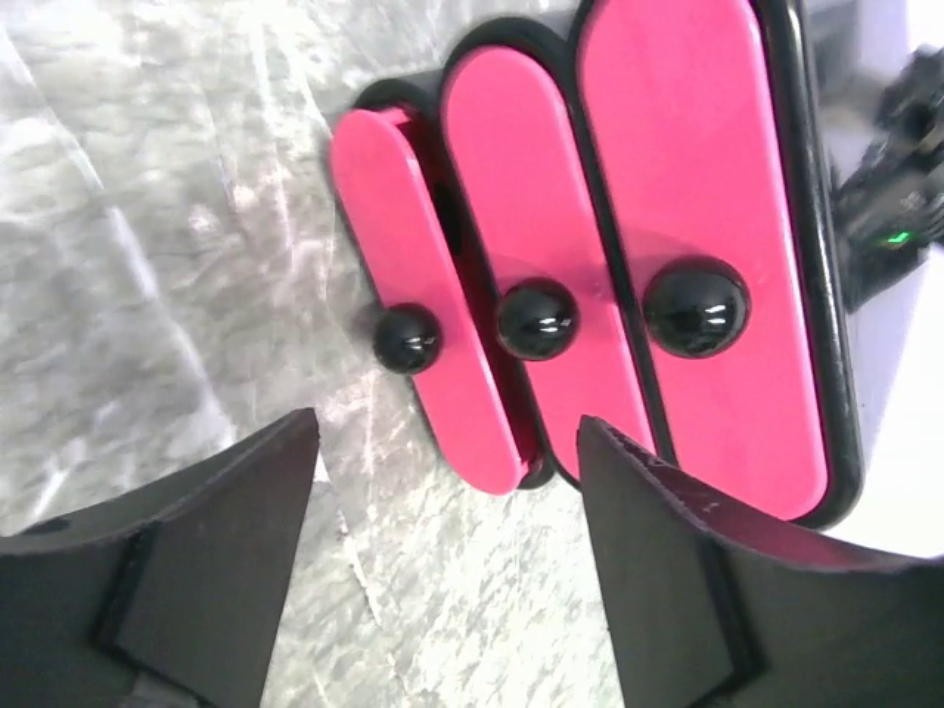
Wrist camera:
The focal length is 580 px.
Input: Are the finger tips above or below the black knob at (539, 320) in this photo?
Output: Below
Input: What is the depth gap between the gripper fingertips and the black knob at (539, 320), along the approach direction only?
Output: Roughly 0.055 m
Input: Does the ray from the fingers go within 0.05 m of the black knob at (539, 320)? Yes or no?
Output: Yes
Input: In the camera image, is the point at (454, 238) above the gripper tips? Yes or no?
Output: Yes
